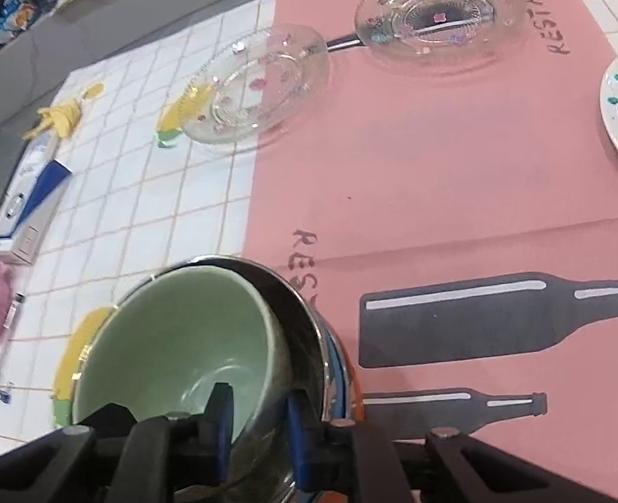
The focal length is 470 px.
What is the true 3D distance from the point at x=220, y=238 to the pink placemat at x=458, y=203? -> 17.0 centimeters
does the steel bowl at x=301, y=329 sit further than 39 centimeters away from the lens -> no
Please report the distance between the lens and the pink placemat at x=458, y=203. -> 27.8 centimeters
closest to cam between the point at x=87, y=216 and the point at x=600, y=67? -> the point at x=600, y=67
How far from the camera would you say the point at x=128, y=262 is? -> 37.4 centimeters
